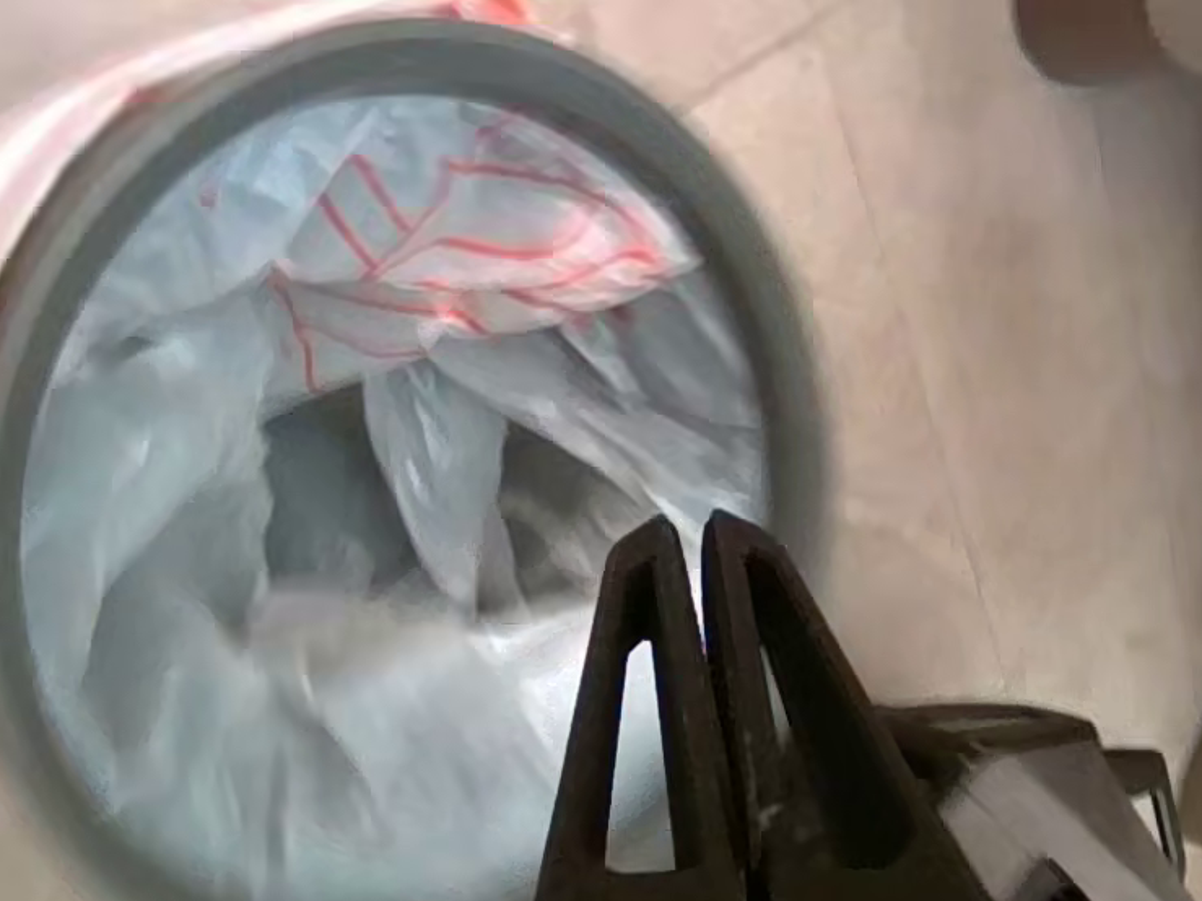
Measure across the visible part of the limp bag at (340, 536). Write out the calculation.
Actual size ≈ 20.5 cm
Opposite edges: (143, 846), (585, 154)
Size in the image = √((585 − 143)² + (846 − 154)²) = 821 px
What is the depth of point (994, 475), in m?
0.912
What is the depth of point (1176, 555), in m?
1.163
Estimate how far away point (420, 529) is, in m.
0.394
